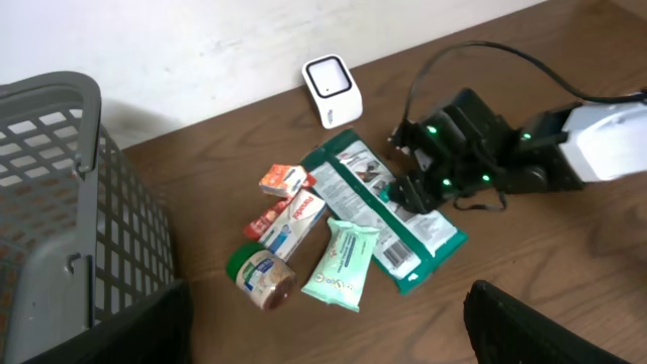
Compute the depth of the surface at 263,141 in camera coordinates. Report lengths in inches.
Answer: 26.3 inches.
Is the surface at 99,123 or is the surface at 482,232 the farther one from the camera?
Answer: The surface at 482,232.
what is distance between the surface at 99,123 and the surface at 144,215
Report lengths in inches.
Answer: 5.4 inches.
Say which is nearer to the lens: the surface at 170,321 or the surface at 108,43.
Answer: The surface at 170,321.
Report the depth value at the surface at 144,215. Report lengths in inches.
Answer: 16.9 inches.
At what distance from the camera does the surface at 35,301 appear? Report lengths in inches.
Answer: 19.2 inches.
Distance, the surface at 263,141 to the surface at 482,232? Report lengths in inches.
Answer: 17.2 inches.
